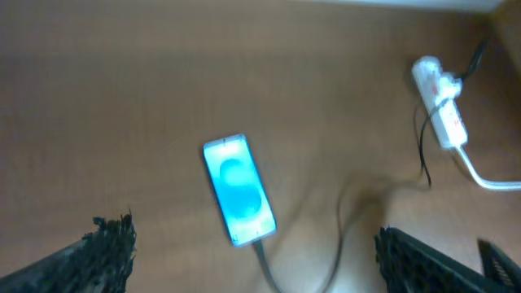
the phone at pixel (242, 200) z-depth (centimetres)	41.1
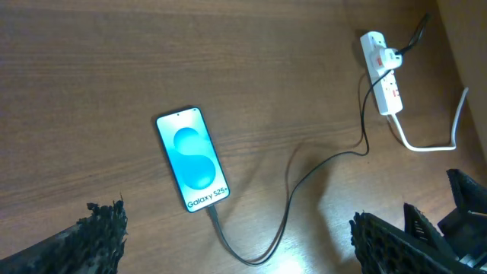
the phone at pixel (181, 125) z-depth (centimetres)	39.7
